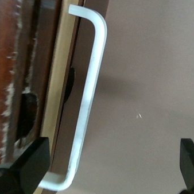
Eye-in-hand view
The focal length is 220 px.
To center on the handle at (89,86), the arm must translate left.
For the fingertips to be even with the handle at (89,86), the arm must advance 0.015 m.
